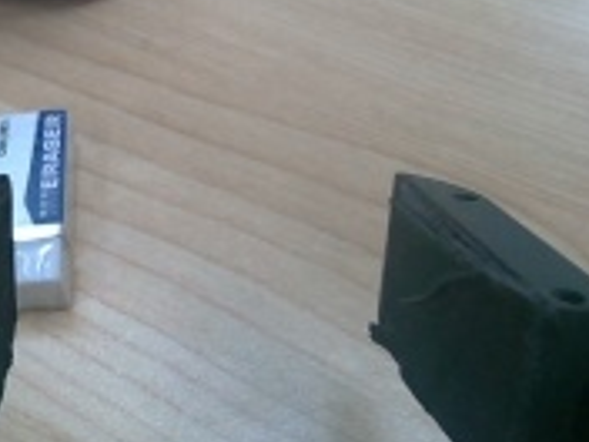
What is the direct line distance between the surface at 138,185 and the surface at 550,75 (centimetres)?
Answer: Estimated: 9.8 cm.
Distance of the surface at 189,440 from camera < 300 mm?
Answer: yes
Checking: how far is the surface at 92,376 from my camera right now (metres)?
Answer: It's 0.130 m away.
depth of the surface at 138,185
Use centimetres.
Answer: It's roughly 15.5 cm from the lens.
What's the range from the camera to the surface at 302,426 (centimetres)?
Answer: 12.9 cm, roughly.
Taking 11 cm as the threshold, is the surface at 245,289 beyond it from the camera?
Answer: yes
